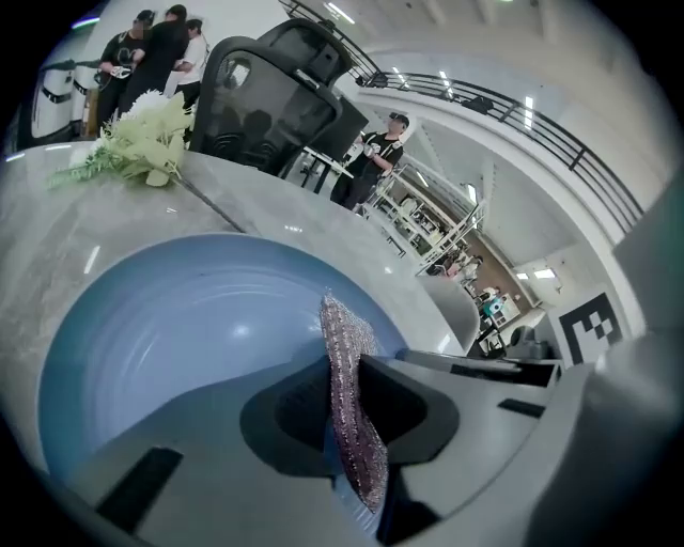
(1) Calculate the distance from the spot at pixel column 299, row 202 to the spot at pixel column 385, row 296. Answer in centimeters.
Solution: 24.9
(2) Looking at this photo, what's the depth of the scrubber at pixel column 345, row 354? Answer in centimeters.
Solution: 9.4
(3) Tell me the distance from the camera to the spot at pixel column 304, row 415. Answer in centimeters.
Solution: 6.6
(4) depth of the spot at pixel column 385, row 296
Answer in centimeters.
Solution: 26.3
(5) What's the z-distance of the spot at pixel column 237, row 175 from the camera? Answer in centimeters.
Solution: 23.5
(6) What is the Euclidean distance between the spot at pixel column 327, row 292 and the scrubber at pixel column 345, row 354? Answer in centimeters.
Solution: 7.2
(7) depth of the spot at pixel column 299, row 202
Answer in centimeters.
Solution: 30.9
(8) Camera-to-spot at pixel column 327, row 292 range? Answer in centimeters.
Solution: 15.6
